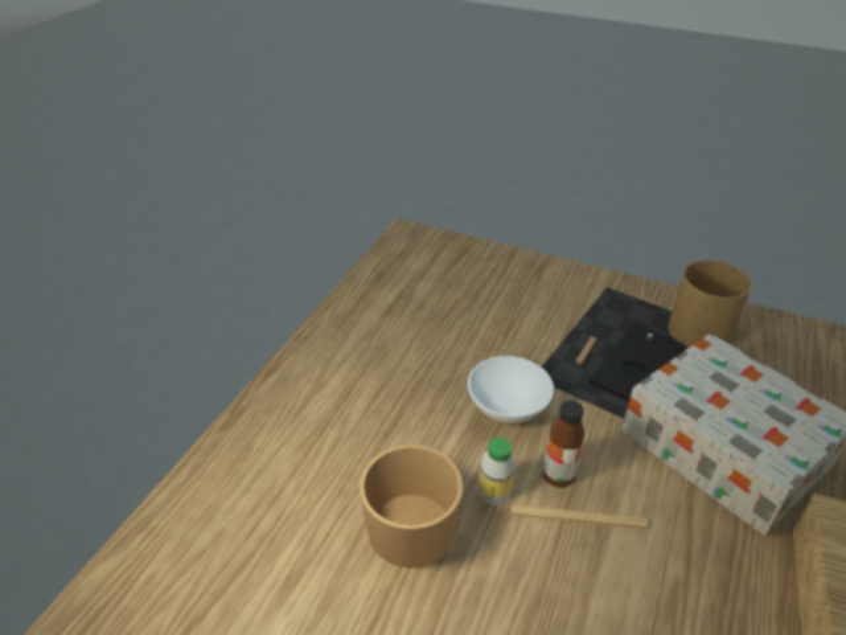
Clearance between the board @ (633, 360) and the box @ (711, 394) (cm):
1
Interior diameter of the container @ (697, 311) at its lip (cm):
10
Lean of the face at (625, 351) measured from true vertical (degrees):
90
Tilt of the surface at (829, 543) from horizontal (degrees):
0
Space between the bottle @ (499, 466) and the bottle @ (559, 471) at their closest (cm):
5
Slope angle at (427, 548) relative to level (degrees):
86
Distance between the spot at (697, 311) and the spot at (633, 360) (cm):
13
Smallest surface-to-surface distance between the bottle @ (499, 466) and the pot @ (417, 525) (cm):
5
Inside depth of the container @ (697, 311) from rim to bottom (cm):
10
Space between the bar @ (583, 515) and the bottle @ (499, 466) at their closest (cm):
1
